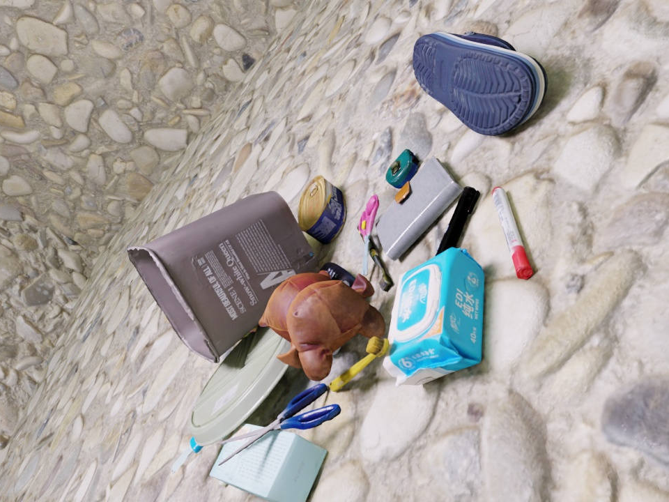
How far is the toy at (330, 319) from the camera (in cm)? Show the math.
Edge pixels: (278, 356), (374, 290)
True size parallel to the image plane ≈ 14.5 cm
Apparent size = √((374 − 278)² + (356 − 290)²) = 116 px
Focal length ≈ 640 px
Depth = focal length × true size / apparent size = 640 × 14.5 / 116 = 80.0 cm
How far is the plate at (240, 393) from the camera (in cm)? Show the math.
Edge pixels: (281, 337), (194, 439)
True size parallel to the image plane ≈ 19.4 cm
Apparent size = √((281 − 194)² + (439 − 337)²) = 134 px
Depth = focal length × true size / apparent size = 640 × 19.4 / 134 = 92.7 cm
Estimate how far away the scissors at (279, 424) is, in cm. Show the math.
Edge pixels: (218, 464), (337, 404)
True size parallel to the image plane ≈ 15.5 cm
Apparent size = √((337 − 218)² + (464 − 404)²) = 133 px
Depth = focal length × true size / apparent size = 640 × 15.5 / 133 = 74.6 cm
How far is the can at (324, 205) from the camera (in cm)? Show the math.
Edge pixels: (321, 176), (321, 243)
True size parallel to the image plane ≈ 11.5 cm
Apparent size = 243 − 176 = 67 px
Depth = focal length × true size / apparent size = 640 × 11.5 / 67 = 109.9 cm
